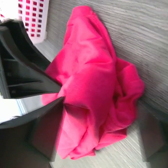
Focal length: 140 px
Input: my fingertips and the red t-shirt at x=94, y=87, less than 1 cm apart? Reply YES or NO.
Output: NO
